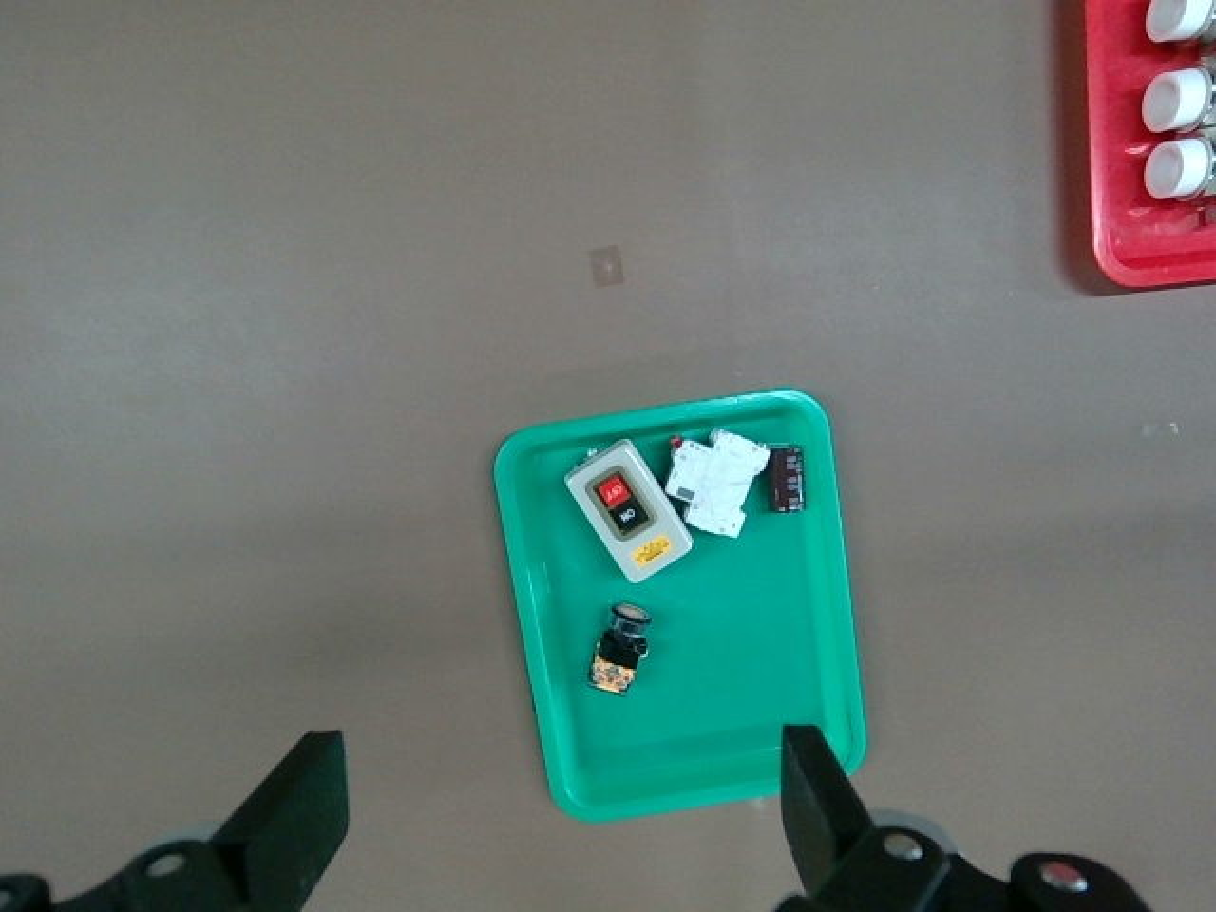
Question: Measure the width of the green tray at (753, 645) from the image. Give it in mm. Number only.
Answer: 261

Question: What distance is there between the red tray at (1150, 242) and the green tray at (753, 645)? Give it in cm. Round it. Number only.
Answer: 45

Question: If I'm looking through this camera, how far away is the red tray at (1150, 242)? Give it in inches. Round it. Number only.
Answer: 23

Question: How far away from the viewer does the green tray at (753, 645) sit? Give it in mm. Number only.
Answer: 611

